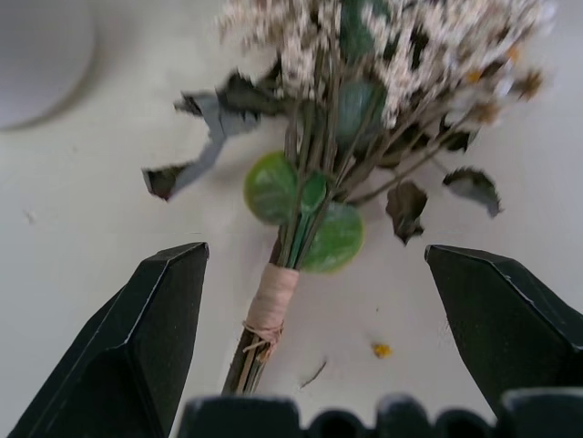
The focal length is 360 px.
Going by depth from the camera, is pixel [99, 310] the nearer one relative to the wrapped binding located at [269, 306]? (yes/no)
Yes.
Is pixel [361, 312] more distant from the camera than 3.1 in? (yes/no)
Yes.
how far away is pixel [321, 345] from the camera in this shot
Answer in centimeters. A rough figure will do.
15 cm.
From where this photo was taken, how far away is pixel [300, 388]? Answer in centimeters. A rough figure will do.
15 cm.
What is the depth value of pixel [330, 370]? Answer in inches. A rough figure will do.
6 in.
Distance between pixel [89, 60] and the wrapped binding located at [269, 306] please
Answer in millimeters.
146 mm.
